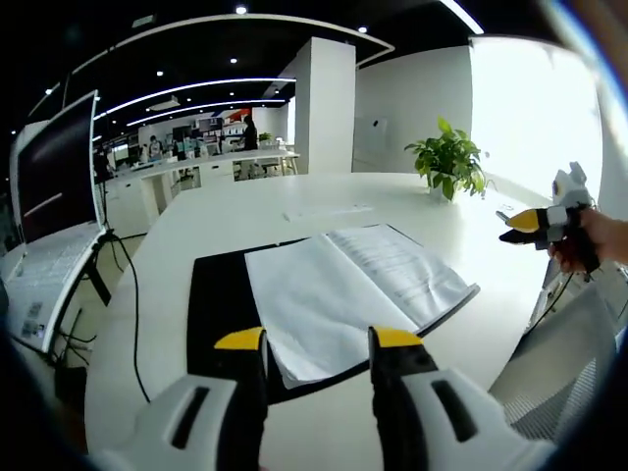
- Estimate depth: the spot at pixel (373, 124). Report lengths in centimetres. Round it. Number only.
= 307
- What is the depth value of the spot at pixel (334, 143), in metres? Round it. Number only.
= 2.85
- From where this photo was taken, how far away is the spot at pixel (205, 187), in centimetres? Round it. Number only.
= 95
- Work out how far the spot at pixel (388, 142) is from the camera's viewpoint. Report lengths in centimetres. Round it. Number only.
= 298
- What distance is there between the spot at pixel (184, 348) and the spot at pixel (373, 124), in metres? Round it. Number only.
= 3.70
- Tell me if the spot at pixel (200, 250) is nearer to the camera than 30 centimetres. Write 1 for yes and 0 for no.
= 0
